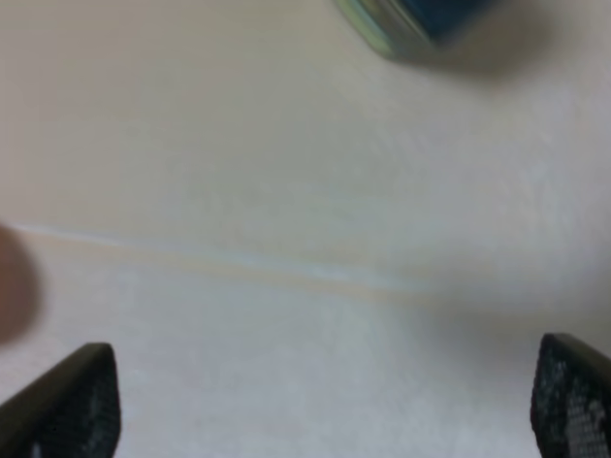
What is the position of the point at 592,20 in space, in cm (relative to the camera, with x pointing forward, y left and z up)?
(29.0, -14.0, 10.2)

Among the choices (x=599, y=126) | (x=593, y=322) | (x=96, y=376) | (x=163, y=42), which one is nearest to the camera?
(x=96, y=376)

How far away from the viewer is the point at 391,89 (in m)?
0.29

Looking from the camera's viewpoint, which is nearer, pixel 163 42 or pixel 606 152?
pixel 163 42

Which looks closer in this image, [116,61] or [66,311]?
[116,61]

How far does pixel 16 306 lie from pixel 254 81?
168mm

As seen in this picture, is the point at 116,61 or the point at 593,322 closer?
the point at 116,61

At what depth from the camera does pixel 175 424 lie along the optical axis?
320mm

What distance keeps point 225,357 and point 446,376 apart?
12.4 cm

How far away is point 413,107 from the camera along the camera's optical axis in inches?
11.59

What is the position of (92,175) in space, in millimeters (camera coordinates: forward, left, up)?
(292, 106, 27)

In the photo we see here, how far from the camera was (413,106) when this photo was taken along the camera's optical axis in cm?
29.4

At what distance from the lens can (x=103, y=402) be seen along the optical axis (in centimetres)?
11.2

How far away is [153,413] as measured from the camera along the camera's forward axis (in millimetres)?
319

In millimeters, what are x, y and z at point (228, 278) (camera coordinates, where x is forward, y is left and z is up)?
(308, 41, -26)

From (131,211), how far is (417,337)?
0.547ft

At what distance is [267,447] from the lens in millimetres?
326

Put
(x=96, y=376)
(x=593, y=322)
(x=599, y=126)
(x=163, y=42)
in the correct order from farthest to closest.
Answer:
(x=593, y=322) > (x=599, y=126) > (x=163, y=42) > (x=96, y=376)

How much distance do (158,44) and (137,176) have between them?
64 millimetres

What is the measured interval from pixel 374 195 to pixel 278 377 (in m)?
0.11

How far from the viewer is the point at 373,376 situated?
0.33m

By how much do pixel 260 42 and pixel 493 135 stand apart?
0.13 metres

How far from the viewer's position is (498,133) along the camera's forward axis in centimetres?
30.0
